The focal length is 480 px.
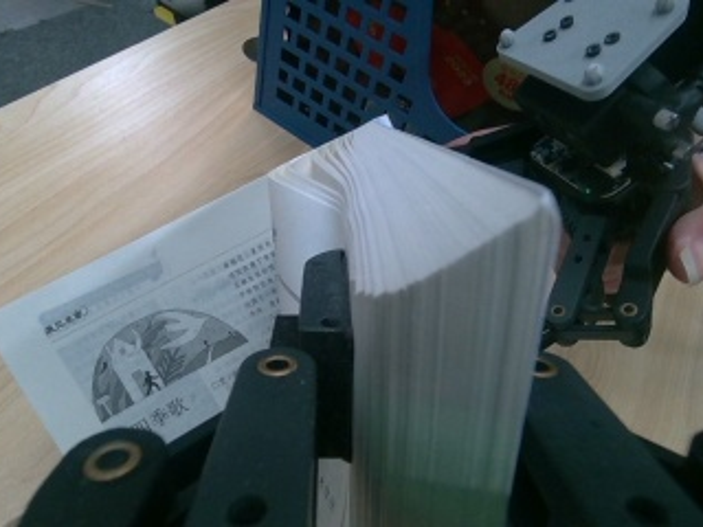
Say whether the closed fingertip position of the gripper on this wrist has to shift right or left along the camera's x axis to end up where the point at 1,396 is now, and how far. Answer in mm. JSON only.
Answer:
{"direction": "left", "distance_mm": 193}

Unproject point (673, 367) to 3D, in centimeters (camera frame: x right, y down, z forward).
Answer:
(24.2, 7.9, 36.9)

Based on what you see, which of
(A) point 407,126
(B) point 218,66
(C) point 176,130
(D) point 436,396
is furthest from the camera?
(B) point 218,66

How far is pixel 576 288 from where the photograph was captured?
183 millimetres

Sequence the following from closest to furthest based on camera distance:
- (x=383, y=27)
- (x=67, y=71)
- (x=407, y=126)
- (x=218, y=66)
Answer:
(x=383, y=27), (x=407, y=126), (x=218, y=66), (x=67, y=71)

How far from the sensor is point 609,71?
159 mm

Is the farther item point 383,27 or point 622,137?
point 383,27

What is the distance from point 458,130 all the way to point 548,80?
0.513 feet

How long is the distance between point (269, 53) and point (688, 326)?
0.402 meters

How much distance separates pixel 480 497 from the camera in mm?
68

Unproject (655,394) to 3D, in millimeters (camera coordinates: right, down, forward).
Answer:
(219, 94, 352)

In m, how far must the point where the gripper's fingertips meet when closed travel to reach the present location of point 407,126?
0.257

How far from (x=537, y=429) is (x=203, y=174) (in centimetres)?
34.4

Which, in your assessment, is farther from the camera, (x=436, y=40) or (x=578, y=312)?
(x=436, y=40)

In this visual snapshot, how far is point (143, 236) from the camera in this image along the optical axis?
318mm

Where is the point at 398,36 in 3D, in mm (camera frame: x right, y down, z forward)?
(30, -148, 312)

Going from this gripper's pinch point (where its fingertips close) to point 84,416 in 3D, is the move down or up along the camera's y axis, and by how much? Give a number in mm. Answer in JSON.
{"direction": "down", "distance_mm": 75}

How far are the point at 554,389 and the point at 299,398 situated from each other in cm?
3.7

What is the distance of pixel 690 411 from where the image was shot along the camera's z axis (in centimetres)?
35.0

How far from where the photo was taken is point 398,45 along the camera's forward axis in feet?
1.036

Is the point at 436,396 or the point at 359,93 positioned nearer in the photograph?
the point at 436,396

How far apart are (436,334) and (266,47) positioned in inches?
14.37

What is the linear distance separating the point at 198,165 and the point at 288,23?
0.412 feet

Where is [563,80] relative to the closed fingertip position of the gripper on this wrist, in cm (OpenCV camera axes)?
(6.8, -7.0, 5.1)

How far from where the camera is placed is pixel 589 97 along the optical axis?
162 millimetres

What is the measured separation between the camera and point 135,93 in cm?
39.6

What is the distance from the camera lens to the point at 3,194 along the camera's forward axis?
31.3 cm
